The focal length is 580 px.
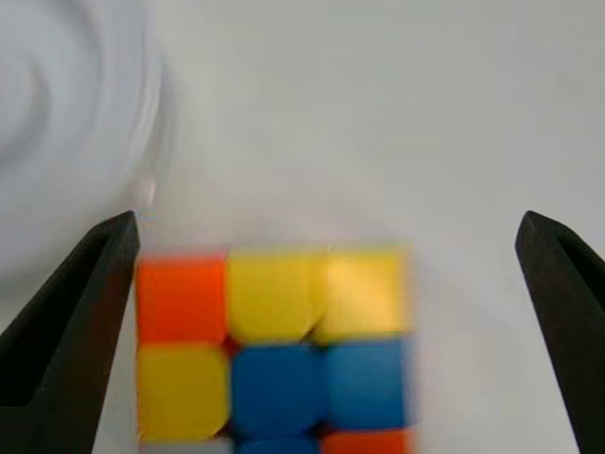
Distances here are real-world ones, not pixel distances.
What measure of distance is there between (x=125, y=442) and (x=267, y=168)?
9.9cm

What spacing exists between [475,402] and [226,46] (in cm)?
14.6

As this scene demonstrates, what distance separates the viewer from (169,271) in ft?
0.374

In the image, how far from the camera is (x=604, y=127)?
214 millimetres

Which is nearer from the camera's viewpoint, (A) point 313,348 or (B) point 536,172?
(A) point 313,348

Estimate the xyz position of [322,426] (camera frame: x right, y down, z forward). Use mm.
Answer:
(4, 40, 112)

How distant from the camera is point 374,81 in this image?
20.6cm

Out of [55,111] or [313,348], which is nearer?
[313,348]

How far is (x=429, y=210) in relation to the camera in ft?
0.652

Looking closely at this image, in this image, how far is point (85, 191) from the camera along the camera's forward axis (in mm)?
150

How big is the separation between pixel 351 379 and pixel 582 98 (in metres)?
0.156

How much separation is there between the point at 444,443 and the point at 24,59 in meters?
0.174

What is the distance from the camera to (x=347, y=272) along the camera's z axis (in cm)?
11.7

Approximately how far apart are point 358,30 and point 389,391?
14.0 cm

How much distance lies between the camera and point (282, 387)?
0.112 m

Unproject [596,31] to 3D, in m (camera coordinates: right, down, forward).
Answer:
(0.108, -0.072, 0.221)

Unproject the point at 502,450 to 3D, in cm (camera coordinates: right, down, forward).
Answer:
(6.5, 7.3, 18.6)

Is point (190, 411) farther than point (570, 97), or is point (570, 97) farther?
point (570, 97)

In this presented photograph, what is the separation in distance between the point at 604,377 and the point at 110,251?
0.092 metres

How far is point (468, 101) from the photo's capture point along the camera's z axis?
20.9 centimetres

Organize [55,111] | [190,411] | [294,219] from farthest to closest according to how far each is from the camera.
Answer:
[294,219] → [55,111] → [190,411]

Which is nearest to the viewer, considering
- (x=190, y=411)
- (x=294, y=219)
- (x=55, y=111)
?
(x=190, y=411)

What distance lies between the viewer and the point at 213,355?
0.112m
